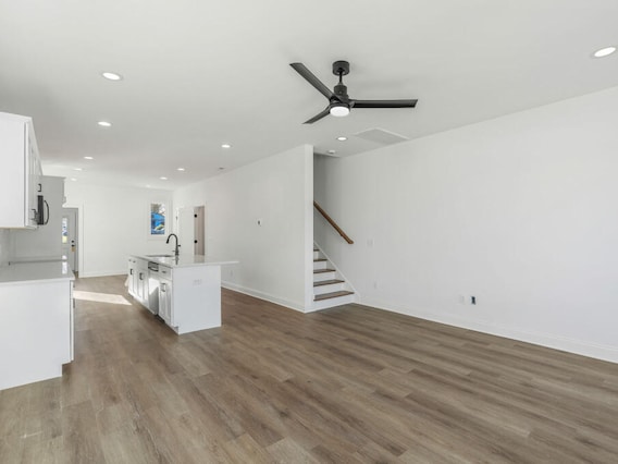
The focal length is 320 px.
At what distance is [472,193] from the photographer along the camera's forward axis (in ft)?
13.7

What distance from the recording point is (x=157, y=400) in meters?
2.53

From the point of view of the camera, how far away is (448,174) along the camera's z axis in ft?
14.5

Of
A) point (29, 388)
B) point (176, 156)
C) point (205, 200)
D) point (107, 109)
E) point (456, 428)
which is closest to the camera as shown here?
point (456, 428)

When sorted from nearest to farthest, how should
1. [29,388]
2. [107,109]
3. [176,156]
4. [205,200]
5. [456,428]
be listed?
[456,428], [29,388], [107,109], [176,156], [205,200]

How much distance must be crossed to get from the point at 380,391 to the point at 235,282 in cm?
505

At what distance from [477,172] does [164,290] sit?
4.49 meters

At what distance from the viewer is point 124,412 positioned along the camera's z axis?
7.78 feet

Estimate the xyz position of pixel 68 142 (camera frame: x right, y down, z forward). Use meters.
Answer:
(-3.80, -1.42, 5.18)

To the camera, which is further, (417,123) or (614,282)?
(417,123)

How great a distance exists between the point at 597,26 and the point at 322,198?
15.8 ft

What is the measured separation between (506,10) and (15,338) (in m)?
4.52

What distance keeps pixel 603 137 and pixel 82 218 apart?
1131cm

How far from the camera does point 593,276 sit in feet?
10.5

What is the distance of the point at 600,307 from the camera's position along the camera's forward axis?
3173 millimetres

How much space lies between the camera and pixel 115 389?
8.93 ft

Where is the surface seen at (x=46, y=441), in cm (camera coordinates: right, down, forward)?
(-165, 132, 207)

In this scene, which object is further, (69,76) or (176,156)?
(176,156)

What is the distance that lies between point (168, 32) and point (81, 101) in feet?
6.35

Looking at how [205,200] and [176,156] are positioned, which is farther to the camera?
[205,200]

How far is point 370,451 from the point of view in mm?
1892

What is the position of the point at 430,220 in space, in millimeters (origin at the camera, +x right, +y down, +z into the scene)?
(1823, -172, 4672)

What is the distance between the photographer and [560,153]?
3.42 metres
